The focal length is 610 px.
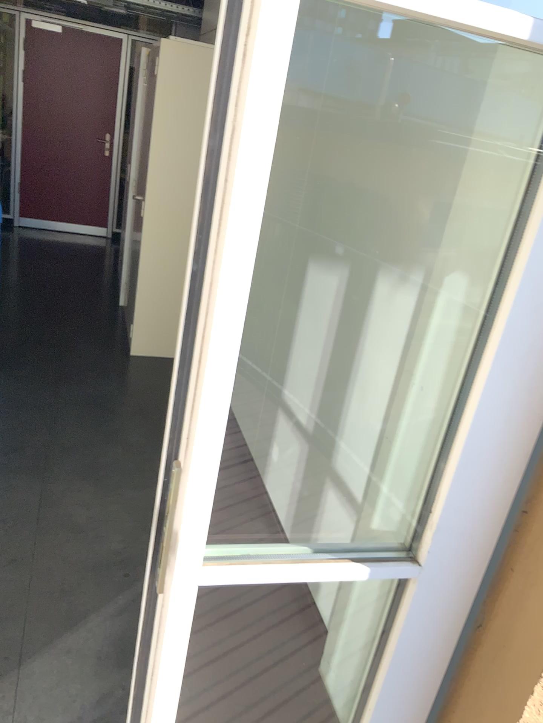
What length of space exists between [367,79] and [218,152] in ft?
5.05

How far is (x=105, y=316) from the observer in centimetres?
470

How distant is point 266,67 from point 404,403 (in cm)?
107

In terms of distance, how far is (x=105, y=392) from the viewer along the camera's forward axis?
346cm

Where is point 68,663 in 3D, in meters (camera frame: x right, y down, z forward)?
(-0.61, 0.90, 1.80)

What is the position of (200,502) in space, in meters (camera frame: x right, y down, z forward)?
(-0.10, 0.20, 0.84)

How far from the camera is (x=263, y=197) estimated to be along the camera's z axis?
2.38ft

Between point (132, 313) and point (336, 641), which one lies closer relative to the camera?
point (336, 641)

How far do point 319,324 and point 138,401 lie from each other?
5.03 feet

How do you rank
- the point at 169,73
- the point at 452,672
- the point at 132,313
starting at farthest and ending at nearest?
the point at 132,313 → the point at 169,73 → the point at 452,672

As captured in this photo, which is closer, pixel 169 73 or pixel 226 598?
pixel 226 598

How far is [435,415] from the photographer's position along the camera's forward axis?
1.41 meters

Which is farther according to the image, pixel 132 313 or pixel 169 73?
pixel 132 313

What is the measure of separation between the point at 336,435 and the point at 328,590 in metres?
0.55

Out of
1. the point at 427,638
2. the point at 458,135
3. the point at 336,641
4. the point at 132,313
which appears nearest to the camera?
the point at 427,638

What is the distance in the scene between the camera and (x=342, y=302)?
2061 millimetres

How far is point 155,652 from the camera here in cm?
97

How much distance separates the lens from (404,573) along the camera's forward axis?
1.01 meters

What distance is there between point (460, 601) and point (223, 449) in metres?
1.67

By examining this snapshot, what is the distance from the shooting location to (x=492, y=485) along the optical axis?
0.97m

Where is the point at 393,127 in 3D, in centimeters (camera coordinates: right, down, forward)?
(36, -69, 179)

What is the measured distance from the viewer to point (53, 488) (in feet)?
8.36

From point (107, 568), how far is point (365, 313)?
1.29m
